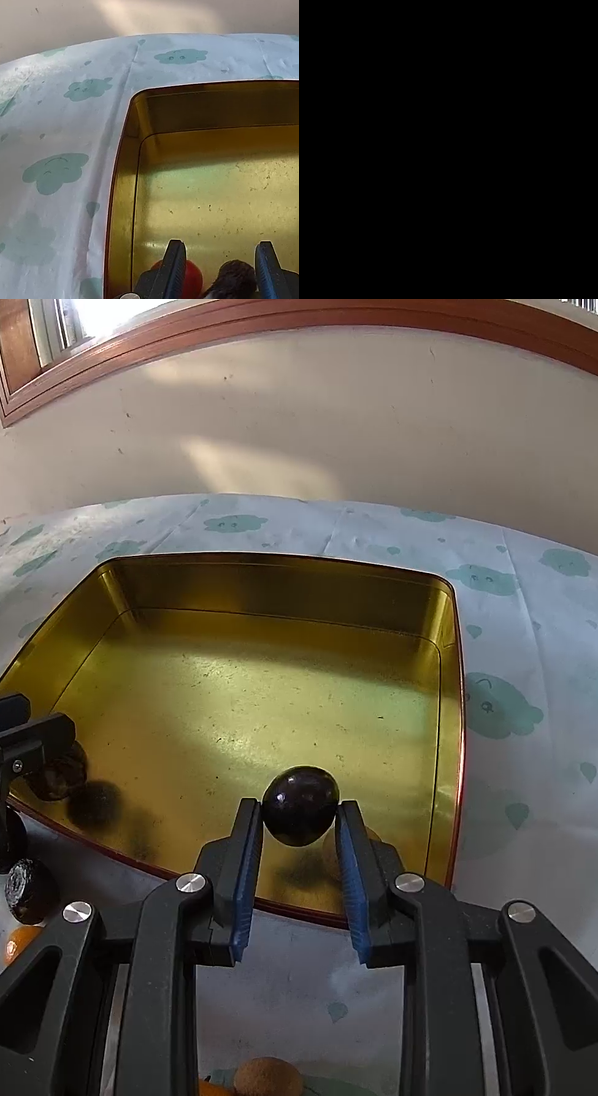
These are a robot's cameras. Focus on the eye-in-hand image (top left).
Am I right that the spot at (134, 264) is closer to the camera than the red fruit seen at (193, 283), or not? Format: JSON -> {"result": false}
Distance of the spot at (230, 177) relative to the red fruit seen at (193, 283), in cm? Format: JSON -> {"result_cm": 9.2}
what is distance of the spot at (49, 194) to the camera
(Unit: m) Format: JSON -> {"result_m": 0.224}
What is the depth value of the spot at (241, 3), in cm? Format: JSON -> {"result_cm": 44.1}
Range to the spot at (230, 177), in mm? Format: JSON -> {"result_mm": 199}
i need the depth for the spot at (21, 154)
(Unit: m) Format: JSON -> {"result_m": 0.270}
